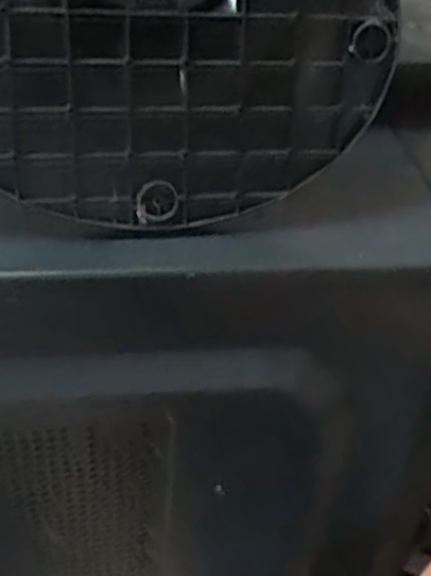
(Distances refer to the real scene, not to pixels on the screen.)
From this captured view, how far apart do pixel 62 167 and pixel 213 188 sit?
0.070 m

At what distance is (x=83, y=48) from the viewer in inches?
12.18

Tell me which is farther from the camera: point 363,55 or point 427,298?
point 427,298

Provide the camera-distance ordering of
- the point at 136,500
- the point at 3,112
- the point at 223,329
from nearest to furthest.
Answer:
the point at 3,112 < the point at 223,329 < the point at 136,500

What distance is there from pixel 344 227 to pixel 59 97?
5.86 inches

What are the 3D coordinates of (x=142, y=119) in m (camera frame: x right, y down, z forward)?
(-0.032, -0.075, 0.322)

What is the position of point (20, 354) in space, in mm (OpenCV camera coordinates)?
(-91, 31, 348)

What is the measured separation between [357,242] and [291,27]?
4.13 inches

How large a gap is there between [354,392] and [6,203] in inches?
7.91

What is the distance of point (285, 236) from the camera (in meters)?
0.356

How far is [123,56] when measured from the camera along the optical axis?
31.4 cm

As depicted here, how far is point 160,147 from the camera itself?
0.330 metres

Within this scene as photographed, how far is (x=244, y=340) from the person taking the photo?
1.171ft

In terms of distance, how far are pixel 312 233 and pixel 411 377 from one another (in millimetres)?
101

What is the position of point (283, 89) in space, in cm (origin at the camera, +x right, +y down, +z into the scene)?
(3.1, -9.0, 33.0)

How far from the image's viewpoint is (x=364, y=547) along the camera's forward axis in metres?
0.492

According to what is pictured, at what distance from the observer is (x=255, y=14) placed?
313 millimetres

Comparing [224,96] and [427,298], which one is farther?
[427,298]

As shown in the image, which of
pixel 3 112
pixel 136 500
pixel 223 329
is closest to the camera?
pixel 3 112

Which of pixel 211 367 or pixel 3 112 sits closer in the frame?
pixel 3 112

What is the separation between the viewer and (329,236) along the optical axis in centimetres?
35.6

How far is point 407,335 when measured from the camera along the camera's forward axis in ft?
1.236
